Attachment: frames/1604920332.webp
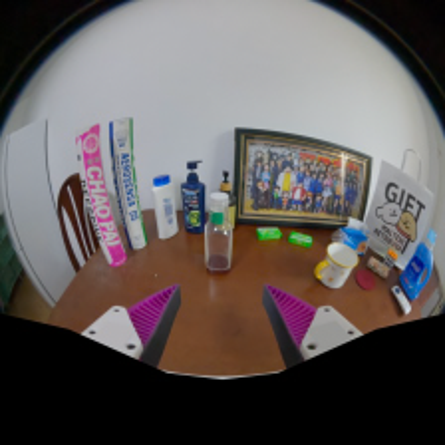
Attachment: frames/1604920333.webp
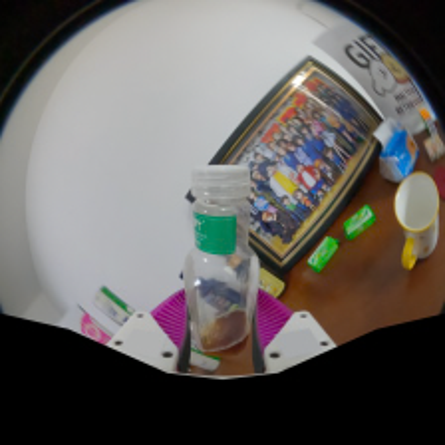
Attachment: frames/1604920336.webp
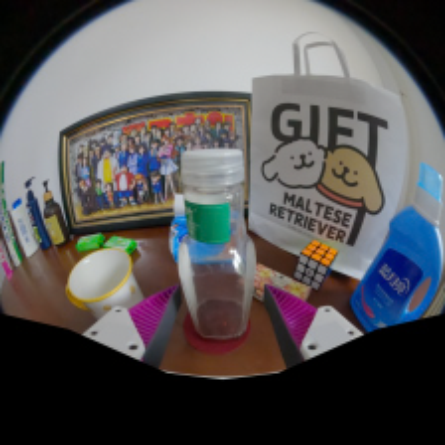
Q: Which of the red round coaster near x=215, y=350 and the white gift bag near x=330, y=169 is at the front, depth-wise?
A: The red round coaster
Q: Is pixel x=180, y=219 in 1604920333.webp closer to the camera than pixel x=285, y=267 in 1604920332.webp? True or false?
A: False
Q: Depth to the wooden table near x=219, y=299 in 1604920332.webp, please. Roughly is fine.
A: 36 cm
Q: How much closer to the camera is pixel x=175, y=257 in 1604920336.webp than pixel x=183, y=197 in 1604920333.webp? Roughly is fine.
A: 22 cm
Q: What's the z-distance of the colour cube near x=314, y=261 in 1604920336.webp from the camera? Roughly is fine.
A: 23 cm
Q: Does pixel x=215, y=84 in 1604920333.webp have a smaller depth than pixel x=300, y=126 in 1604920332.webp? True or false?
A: True
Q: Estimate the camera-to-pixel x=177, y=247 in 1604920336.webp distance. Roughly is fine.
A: 28 cm
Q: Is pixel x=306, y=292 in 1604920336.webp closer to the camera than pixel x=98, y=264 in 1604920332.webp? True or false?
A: True
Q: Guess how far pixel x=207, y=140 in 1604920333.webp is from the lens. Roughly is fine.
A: 46 cm
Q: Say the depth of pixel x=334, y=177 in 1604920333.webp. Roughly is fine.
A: 37 cm
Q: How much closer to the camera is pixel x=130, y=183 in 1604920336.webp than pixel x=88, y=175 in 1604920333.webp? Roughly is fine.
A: 11 cm
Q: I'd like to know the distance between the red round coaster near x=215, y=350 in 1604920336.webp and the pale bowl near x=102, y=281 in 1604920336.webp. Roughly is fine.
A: 18 cm
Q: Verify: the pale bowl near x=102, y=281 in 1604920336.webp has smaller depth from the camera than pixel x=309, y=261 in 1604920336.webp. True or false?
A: True
